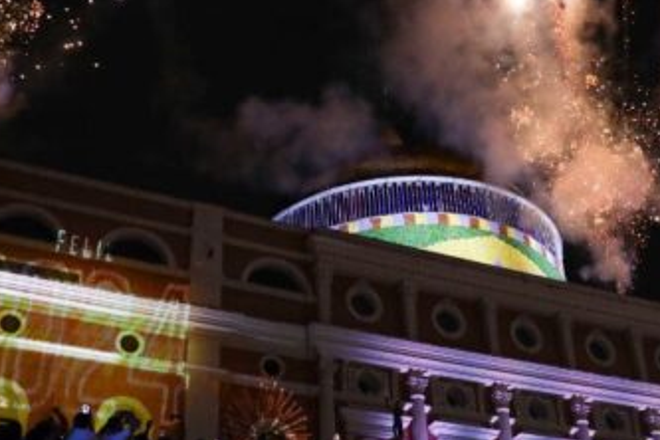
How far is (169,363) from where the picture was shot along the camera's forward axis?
25.1 m

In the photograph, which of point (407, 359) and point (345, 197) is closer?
point (407, 359)

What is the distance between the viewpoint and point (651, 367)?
108 ft

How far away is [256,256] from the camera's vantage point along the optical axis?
28.1 metres

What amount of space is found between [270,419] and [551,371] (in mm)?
8974

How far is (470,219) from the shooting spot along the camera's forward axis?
35.0 meters

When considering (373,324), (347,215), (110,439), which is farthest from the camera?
(347,215)

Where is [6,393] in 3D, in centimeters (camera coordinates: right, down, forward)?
(-662, 355, 2298)

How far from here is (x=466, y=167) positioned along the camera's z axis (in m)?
36.2

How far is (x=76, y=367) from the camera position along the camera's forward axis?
23.9m

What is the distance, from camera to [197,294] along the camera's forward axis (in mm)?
26241

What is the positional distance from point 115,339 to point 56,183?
4.23 m

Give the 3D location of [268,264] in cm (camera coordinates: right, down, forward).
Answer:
(-156, 115, 2813)

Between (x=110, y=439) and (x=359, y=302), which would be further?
(x=359, y=302)

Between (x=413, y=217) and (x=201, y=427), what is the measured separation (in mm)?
12115

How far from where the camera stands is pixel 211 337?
2580cm

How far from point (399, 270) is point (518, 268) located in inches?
276

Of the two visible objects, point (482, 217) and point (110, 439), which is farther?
point (482, 217)

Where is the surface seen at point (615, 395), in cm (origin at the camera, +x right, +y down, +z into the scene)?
(840, 516, 3133)

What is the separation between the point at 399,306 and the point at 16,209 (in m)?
10.3

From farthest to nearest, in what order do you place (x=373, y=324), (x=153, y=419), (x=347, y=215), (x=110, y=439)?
1. (x=347, y=215)
2. (x=373, y=324)
3. (x=153, y=419)
4. (x=110, y=439)

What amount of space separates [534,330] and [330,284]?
680 cm

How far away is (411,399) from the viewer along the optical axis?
2784 centimetres
